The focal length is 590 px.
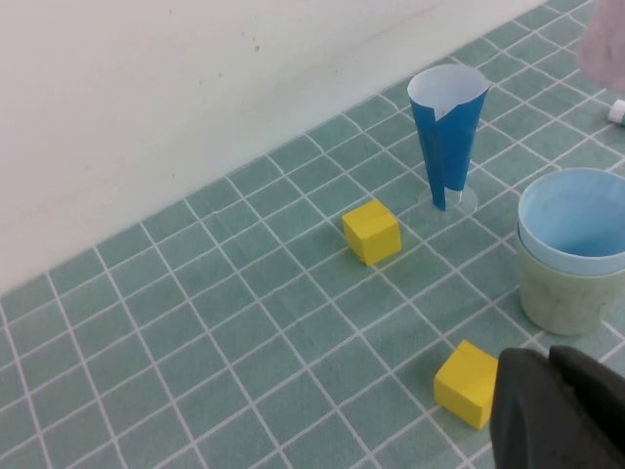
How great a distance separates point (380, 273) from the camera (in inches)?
20.59

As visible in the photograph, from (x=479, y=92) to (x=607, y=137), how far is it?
0.699 ft

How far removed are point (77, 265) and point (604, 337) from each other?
48.1cm

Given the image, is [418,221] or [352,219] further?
[418,221]

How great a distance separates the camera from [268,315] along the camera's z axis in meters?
0.514

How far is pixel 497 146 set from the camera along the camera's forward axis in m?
0.609

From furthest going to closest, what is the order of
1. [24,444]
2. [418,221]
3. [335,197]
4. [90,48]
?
[335,197]
[418,221]
[90,48]
[24,444]

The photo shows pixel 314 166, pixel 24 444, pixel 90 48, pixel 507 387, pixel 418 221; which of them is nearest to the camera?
pixel 507 387

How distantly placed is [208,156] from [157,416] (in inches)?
11.10

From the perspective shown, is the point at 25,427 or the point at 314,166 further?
the point at 314,166

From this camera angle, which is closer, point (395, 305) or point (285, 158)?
point (395, 305)

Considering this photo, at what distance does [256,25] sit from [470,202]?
10.51 inches

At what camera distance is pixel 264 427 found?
44.4 cm

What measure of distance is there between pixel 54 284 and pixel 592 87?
59.4 cm

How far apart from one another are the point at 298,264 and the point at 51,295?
0.242 meters

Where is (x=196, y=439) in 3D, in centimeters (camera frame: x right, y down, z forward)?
(-8.8, 14.8, 44.7)

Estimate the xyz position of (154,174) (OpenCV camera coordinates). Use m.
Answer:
(-0.164, -0.068, 0.610)

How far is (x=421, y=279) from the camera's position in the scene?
510 millimetres

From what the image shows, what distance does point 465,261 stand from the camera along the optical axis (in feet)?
1.689

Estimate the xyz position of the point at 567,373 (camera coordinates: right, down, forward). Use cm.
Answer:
(4.2, 2.2, 10.1)

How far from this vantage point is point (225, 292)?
0.540 meters

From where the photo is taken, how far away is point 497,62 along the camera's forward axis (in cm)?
70.8

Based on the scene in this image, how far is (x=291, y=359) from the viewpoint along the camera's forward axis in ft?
1.572
